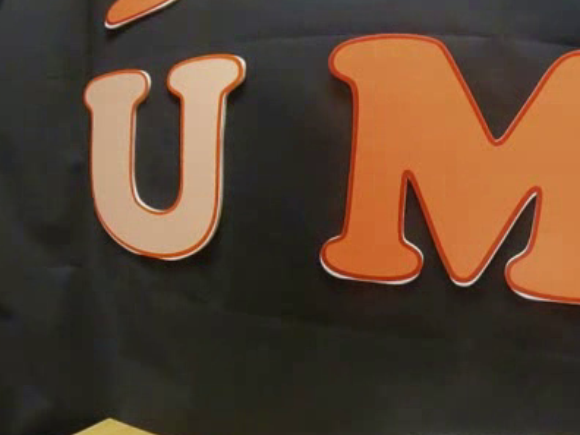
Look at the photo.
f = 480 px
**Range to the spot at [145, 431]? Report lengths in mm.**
The depth is 749 millimetres.

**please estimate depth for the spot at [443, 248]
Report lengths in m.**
Maybe 0.458 metres.

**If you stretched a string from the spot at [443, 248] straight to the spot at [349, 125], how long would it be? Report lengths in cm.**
Around 17.7 centimetres.

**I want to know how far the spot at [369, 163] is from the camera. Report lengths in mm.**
Approximately 478 millimetres.

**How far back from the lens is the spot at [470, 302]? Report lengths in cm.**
45.8 centimetres.

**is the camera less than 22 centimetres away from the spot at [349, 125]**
no

